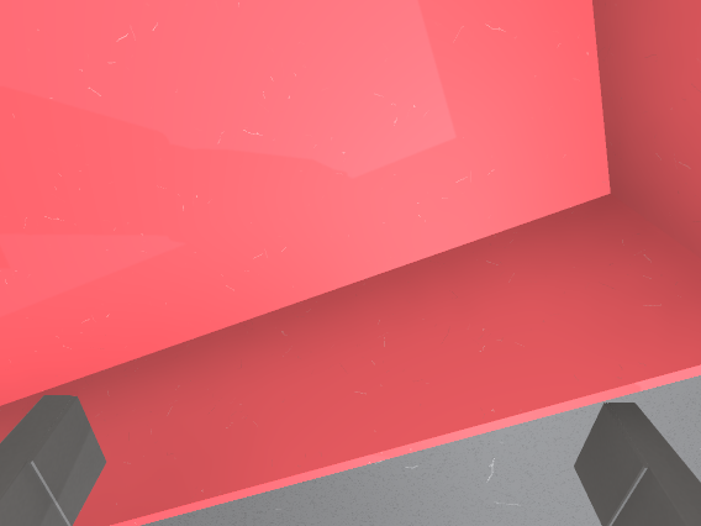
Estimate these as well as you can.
the spot at pixel x=542, y=21 z-depth - 10cm
farthest of the spot at pixel x=191, y=250 and the spot at pixel x=220, y=22 - the spot at pixel x=191, y=250
nearest to cam (the spot at pixel x=684, y=388|the spot at pixel x=241, y=399) - the spot at pixel x=241, y=399
the spot at pixel x=585, y=148 depth - 12cm
the spot at pixel x=27, y=35 range from camera - 11cm
